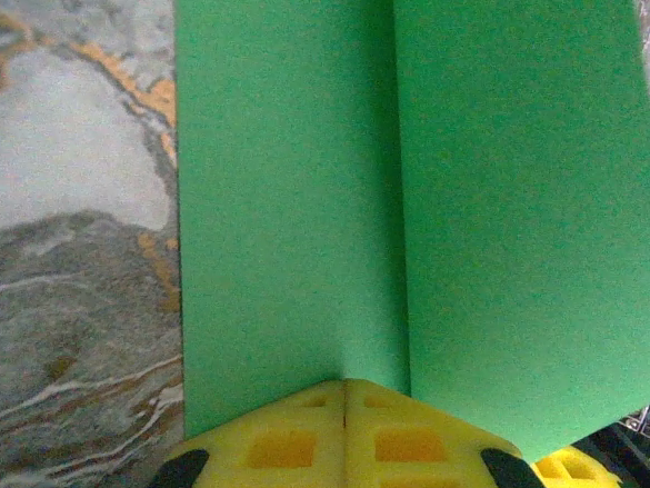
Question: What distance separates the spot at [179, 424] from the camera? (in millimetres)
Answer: ~66 mm.

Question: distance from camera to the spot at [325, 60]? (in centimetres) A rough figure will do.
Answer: ~7 cm.

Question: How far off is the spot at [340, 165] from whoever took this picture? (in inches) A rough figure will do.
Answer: ~3 in.

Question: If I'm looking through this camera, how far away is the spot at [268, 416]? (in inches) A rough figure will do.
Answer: ~3 in.

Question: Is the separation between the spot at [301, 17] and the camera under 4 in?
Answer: Yep.

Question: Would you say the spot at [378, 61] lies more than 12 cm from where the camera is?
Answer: Nope.

